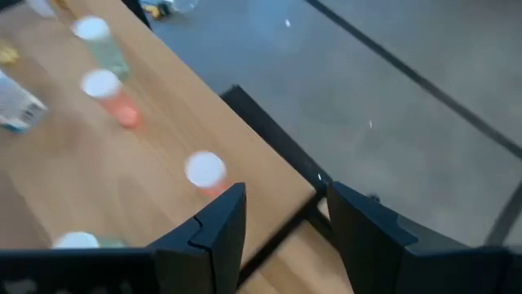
If you reflected this image in a mirror held along its bottom edge, would the reflection show the white cap at (205, 170) to the left or right of the pink bottle at (102, 86)? right
To switch this shot from landscape to portrait, suppose you rotate it a quarter turn to the left, counterclockwise. Would the pink bottle at (102, 86) then sit below or above the white cap at (205, 170)? below
Treating the image as a 2D array with row 0 at the bottom, is the pink bottle at (102, 86) in a higher-numbered row than the white cap at (205, 170)? yes
